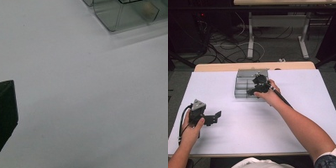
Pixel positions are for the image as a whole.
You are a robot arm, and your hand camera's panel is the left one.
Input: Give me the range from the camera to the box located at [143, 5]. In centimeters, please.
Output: 20.5 centimeters
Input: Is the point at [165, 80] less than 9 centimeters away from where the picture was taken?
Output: No
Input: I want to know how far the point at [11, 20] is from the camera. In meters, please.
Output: 0.230 meters
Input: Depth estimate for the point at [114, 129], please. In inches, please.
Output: 6.1 inches
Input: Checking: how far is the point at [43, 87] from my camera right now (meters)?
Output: 0.174 meters
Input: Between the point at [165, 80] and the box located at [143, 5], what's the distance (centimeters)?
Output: 8.8 centimeters
